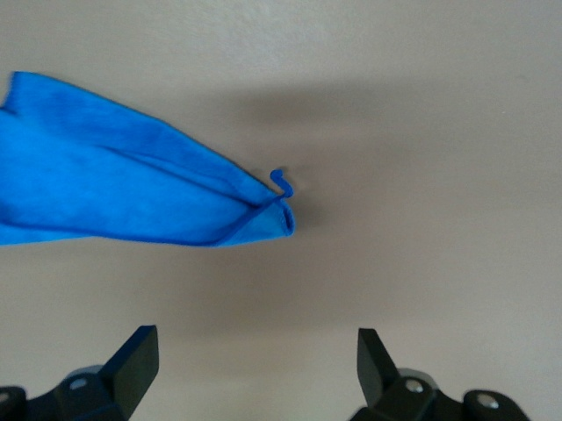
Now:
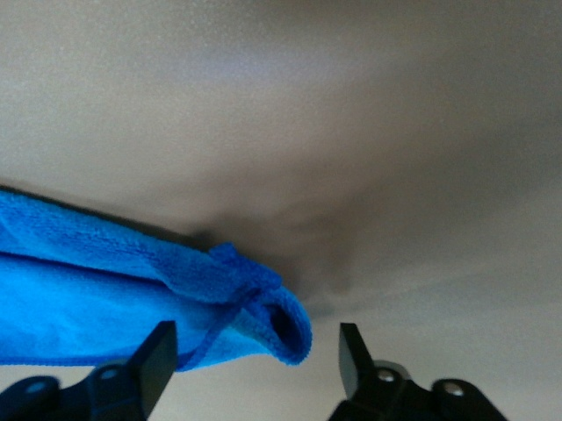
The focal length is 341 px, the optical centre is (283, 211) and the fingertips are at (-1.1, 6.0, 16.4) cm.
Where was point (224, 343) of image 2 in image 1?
[249, 229]
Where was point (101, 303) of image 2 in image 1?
[184, 198]
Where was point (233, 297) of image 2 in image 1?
[263, 201]
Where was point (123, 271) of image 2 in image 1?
[206, 180]
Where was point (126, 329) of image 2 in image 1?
[188, 215]
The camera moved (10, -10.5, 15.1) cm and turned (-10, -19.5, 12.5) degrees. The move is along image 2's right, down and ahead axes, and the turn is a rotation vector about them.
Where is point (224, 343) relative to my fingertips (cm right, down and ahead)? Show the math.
Match in image 1: (249, 229)
Lens distortion: small
Corrected for the turn = (249, 229) rotated by (10, 19.5, -12.5) degrees = (364, 163)
Disparity in y = 163 - 343 = -180 px
Pixels from centre = 163 - 211 = -48 px
Depth = (focal length × move down - pixels from centre × move ahead) / disparity = (341 × (-10.5) - (-48) × 15.1) / (-180) = (-3580.5 - (-724.8)) / (-180) = -2855.7 / (-180) = 15.9 cm
Right of the camera = (x - centre x) × depth / focal length = (224 - 283) × 15.9 / 341 = -2.8 cm
Down from the camera = (y - centre y) × depth / focal length = (343 - 211) × 15.9 / 341 = 6.2 cm
Offset = (right, down, depth) - fingertips = (-2.8, 6.2, 15.9) - (-1.1, 6.0, 16.4) = (-1.7, 0.2, -0.5) cm
Between the fingers? yes
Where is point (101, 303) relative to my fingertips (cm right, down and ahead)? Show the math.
Match in image 1: (184, 198)
Lens distortion: small
Corrected for the turn = (184, 198) rotated by (10, 19.5, -12.5) degrees = (295, 148)
Disparity in x = 295 - 101 = 194 px
Pixels from centre = 295 - 283 = 12 px
Depth = (focal length × move right - pixels from centre × move ahead) / disparity = (341 × 10 - 12 × 15.1) / 194 = (3410 - 181.2) / 194 = 3228.8 / 194 = 16.6 cm
Right of the camera = (x - centre x) × depth / focal length = (101 - 283) × 16.6 / 341 = -8.9 cm
Down from the camera = (y - centre y) × depth / focal length = (303 - 211) × 16.6 / 341 = 4.5 cm
Offset = (right, down, depth) - fingertips = (-8.9, 4.5, 16.6) - (-1.1, 6.0, 16.4) = (-7.8, -1.5, 0.2) cm
Between the fingers? no
